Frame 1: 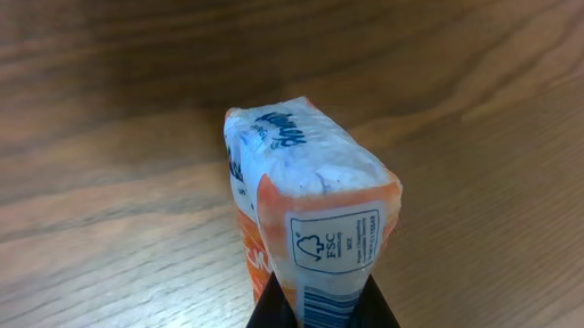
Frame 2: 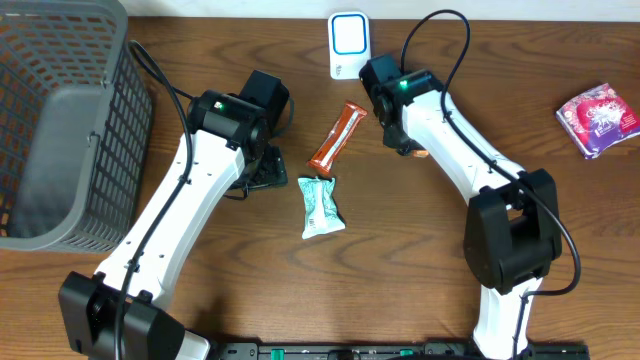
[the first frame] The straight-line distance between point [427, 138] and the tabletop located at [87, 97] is 17.1 cm.
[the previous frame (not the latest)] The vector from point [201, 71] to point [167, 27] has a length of 2.3 cm.
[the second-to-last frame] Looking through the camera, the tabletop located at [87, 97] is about 15.6 cm away.
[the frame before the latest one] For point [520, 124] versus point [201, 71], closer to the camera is point [201, 71].
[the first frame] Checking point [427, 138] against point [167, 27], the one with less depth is point [167, 27].
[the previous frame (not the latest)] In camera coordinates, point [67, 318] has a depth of 16.0 cm.
